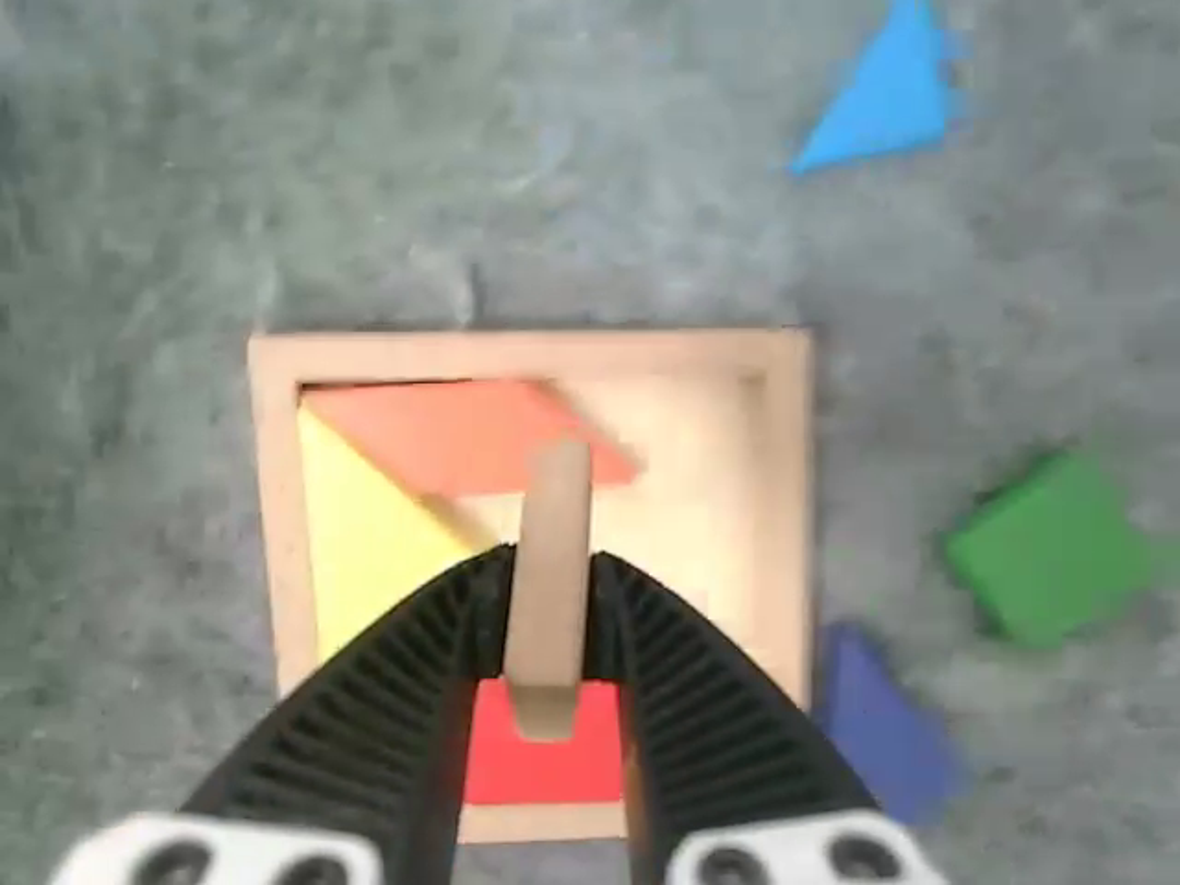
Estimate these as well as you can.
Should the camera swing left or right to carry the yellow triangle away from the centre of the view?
right
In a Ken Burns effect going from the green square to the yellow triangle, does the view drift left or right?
left
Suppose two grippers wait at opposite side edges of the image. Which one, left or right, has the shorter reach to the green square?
right
